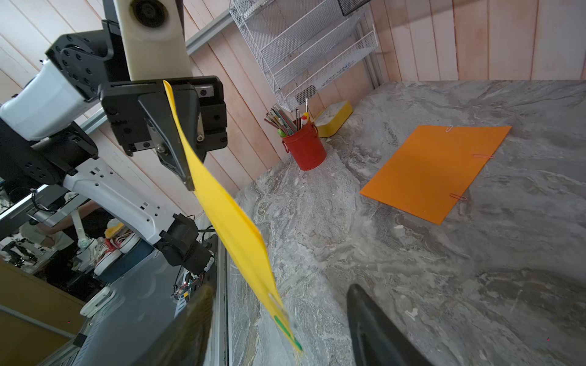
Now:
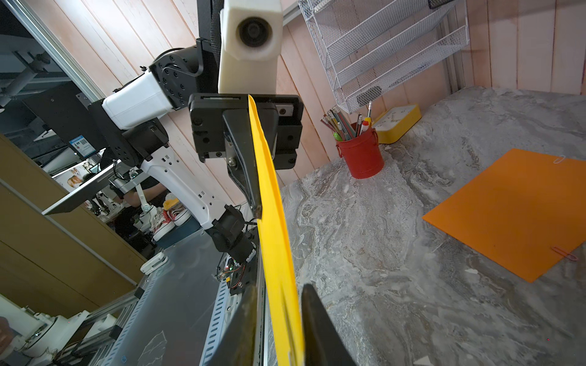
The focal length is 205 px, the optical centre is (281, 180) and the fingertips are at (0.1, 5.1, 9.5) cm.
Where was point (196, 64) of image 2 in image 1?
[104, 47]
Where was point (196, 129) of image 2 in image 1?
[113, 120]
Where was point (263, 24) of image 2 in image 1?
[157, 3]
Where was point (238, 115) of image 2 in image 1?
[155, 98]
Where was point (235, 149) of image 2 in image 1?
[158, 131]
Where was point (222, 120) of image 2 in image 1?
[138, 106]
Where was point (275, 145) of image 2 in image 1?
[201, 124]
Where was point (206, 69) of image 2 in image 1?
[117, 54]
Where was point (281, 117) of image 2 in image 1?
[203, 98]
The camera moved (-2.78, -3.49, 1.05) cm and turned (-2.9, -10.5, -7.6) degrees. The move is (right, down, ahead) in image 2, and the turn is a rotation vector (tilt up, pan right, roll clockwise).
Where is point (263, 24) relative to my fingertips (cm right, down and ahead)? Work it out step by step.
Same point in image 1: (157, 3)
Lens distortion: small
Without the rotation = (157, 3) rotated by (2.9, 10.5, 7.6) degrees = (223, -13)
Shift in x = 223 - 263 = -40 px
Pixels from centre = 223 - 281 = -58 px
Depth = (focal length × move right - pixels from centre × move ahead) / shift = (205 × (-2.78) - (-58) × 1.05) / (-40) = (-569.9 - (-60.9)) / (-40) = -509 / (-40) = 12.7 cm
Right of the camera ≈ -1.1 cm
Down from the camera ≈ -9.1 cm
From the fingertips = (right, down, depth) - fingertips = (-1.1, -9.1, 12.7) - (0.1, 5.1, 9.5) = (-1.2, -14.2, 3.2) cm
Between the fingers? no
